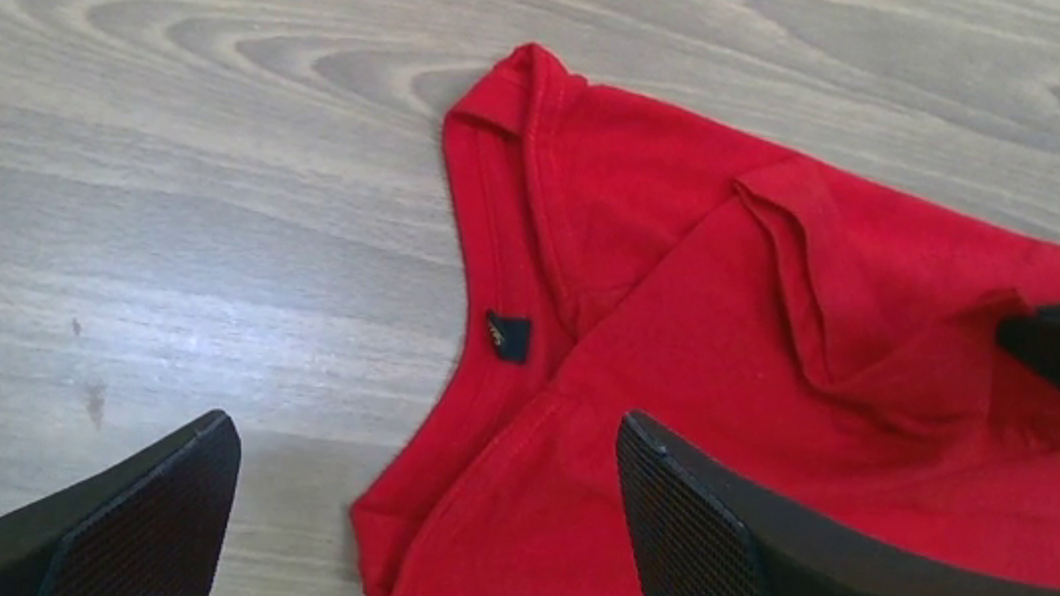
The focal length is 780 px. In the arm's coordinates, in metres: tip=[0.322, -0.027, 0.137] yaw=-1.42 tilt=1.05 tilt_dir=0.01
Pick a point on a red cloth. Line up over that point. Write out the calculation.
Red cloth: at (714, 282)
Going straight down, the gripper lands at: (353, 440)
Error right in the image ≈ 0.131 m
Error up in the image ≈ 0.060 m
Image right, in the arm's axes = (cos(yaw), sin(yaw)) = (cos(-1.42), sin(-1.42)) = (0.150, -0.989)
Image up, in the arm's axes = (-sin(yaw), cos(yaw)) = (0.989, 0.150)
Move = error right × image right + error up × image up = 0.131 × (0.150, -0.989) + 0.060 × (0.989, 0.150) = (0.079, -0.121) m
Goal = tip + move = (0.322, -0.027) + (0.079, -0.121) = (0.401, -0.148) m
Distance to move = √(0.079² + (-0.121)²) = 0.145 m
Lined up before the move (within 0.02 m)? 0.145 ≥ 0.02, so no
